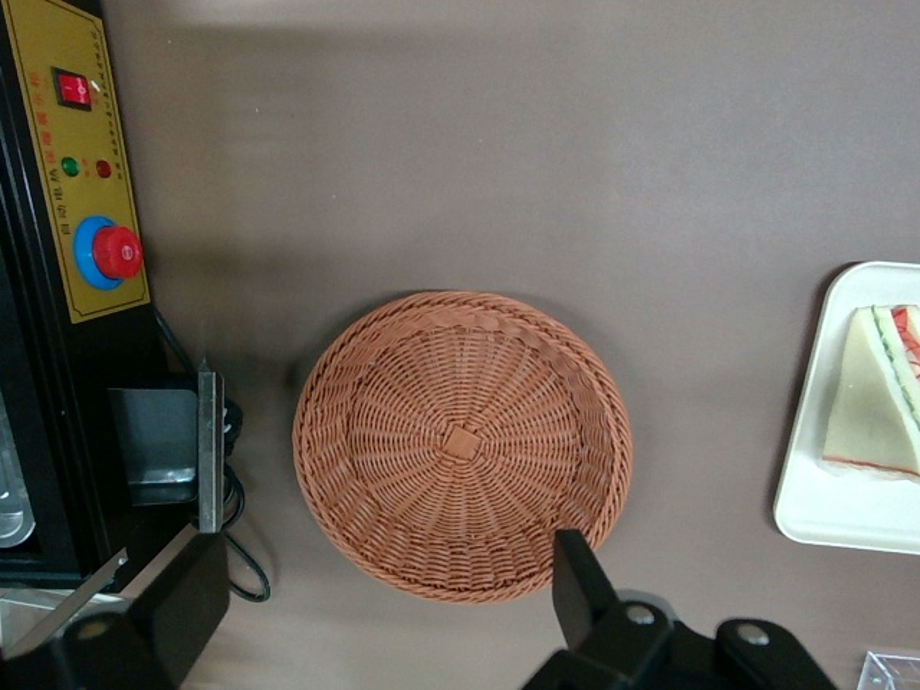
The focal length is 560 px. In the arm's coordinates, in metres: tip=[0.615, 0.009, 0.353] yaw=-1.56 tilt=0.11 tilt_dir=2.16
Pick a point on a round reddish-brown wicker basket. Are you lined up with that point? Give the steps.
Round reddish-brown wicker basket: at (462, 427)
Going straight down, the gripper lands at: (482, 327)
Error right in the picture: about -0.020 m
Error up in the picture: about -0.095 m
Picture right, in the arm's axes = (cos(yaw), sin(yaw)) = (cos(-1.56), sin(-1.56)) = (0.011, -1.000)
Picture up, in the arm's axes = (-sin(yaw), cos(yaw)) = (1.000, 0.011)
Move = error right * picture right + error up * picture up = -0.020 * (0.011, -1.000) + (-0.095) * (1.000, 0.011) = (-0.095, 0.019) m
Goal = tip + move = (0.615, 0.009) + (-0.095, 0.019) = (0.520, 0.028) m
Distance to move = sqrt((-0.095)^2 + 0.019^2) = 0.097 m
Lined up (within 0.02 m)? 0.097 >= 0.02, so no
